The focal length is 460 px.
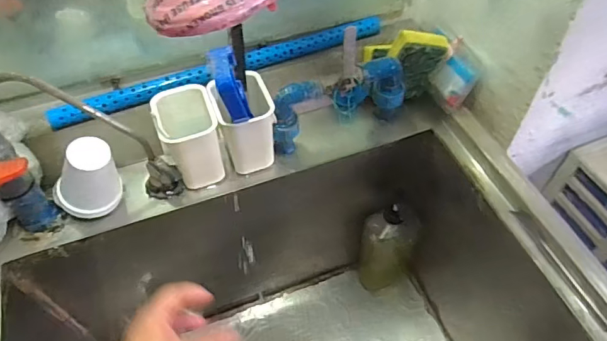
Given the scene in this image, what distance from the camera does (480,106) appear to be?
0.70m

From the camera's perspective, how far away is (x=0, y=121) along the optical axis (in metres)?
0.59

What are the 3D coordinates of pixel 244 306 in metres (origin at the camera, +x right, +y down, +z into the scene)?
(-0.124, 0.287, 0.975)

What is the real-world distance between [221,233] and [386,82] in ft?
1.64

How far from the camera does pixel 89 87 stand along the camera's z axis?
656 mm

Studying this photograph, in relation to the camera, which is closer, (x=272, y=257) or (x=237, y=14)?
(x=237, y=14)

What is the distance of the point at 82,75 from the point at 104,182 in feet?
0.49

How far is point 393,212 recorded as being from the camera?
0.78 m

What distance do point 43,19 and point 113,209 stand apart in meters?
0.25

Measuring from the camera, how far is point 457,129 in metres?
0.69

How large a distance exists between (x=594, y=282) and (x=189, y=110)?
20.98 inches

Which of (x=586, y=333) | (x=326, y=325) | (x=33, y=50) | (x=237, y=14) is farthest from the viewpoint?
(x=326, y=325)

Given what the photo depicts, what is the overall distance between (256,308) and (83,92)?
557 mm

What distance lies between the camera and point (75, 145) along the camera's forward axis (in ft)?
1.81

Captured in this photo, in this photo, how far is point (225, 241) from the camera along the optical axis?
98.3 centimetres

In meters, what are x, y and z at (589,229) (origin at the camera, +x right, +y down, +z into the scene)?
(0.495, 0.102, 0.803)

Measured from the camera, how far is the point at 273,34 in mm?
707

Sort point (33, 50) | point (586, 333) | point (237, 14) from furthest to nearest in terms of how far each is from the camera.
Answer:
point (33, 50) → point (586, 333) → point (237, 14)

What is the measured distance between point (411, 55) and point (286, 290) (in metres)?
0.57

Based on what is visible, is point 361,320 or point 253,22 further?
point 361,320

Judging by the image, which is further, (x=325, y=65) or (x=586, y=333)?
(x=325, y=65)

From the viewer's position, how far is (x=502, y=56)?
615mm

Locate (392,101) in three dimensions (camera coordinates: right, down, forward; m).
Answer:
(0.128, -0.099, 0.667)
